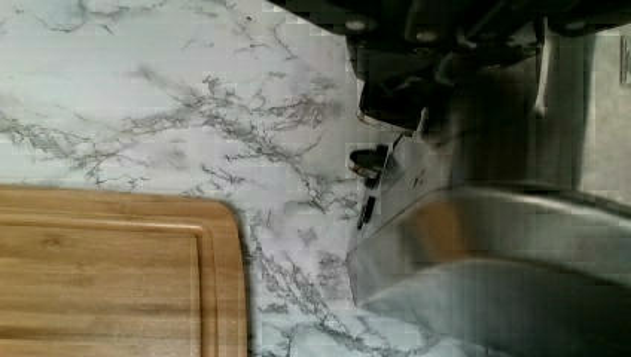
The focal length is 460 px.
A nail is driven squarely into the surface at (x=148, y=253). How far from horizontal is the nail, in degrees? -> 90°
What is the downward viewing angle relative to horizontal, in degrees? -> 68°
